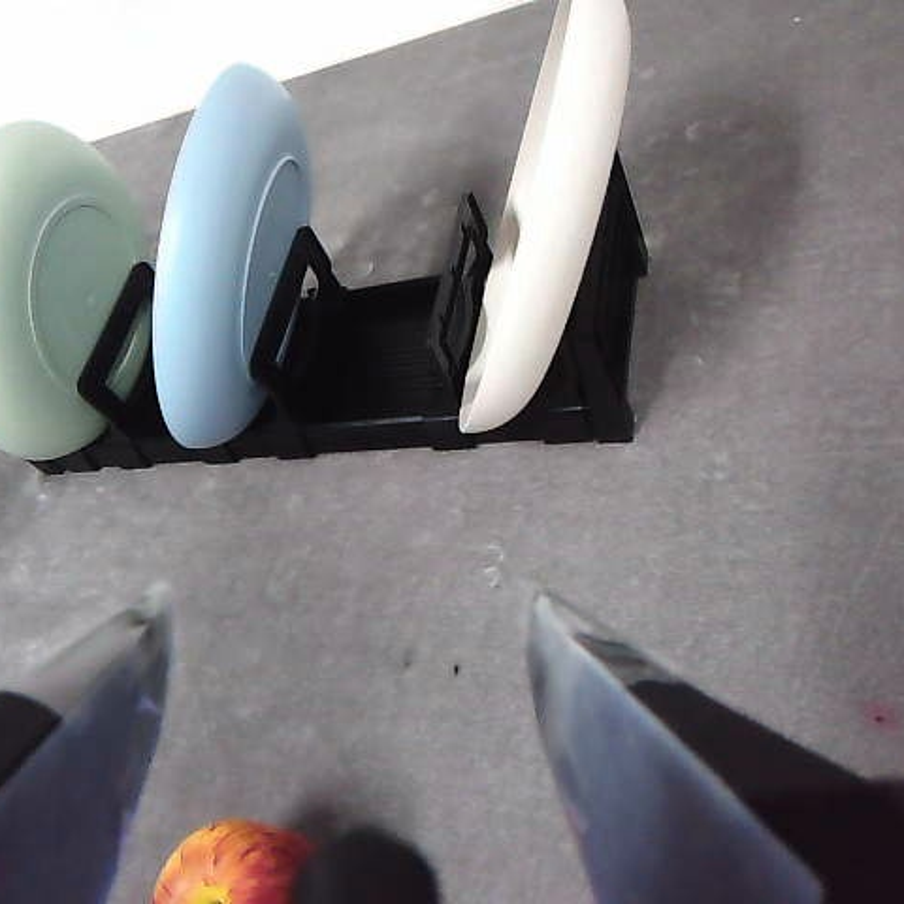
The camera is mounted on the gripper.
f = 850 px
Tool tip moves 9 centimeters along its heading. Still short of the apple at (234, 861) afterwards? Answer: Yes.
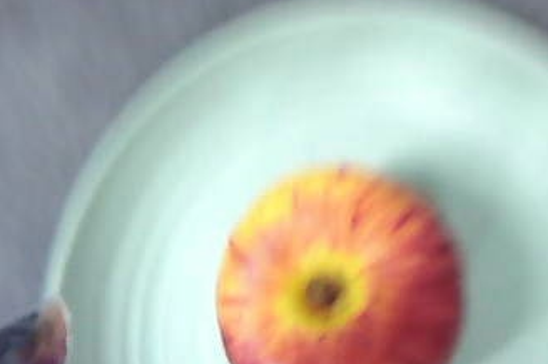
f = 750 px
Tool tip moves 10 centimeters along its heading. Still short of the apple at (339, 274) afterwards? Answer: No.
